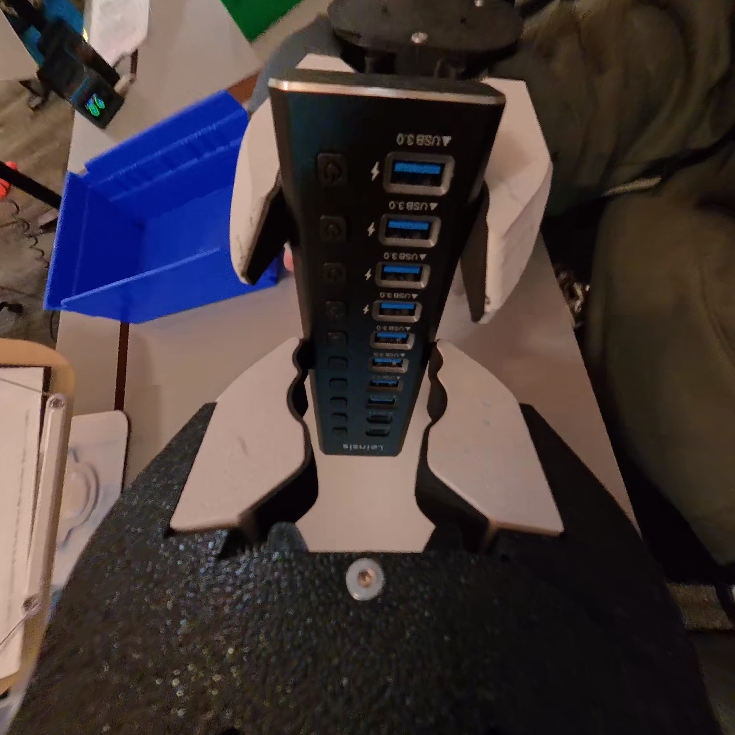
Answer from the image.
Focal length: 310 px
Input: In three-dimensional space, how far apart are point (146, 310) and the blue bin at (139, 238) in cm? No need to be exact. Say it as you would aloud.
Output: seventeen centimetres
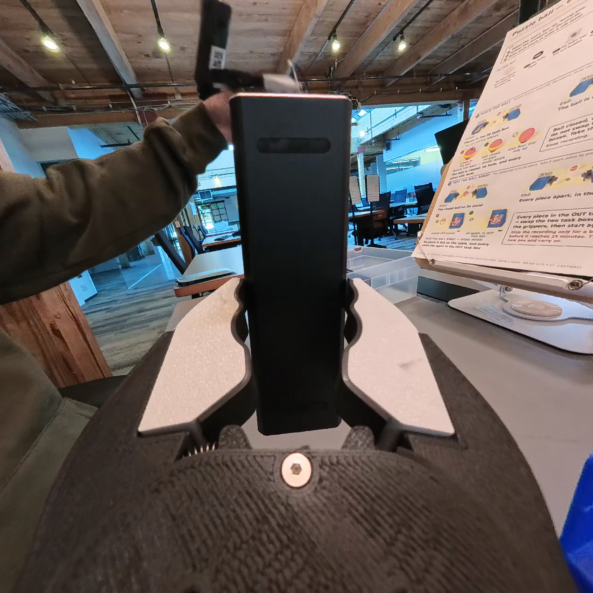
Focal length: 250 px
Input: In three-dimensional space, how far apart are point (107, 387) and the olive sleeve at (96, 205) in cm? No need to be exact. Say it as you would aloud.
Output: thirty-one centimetres
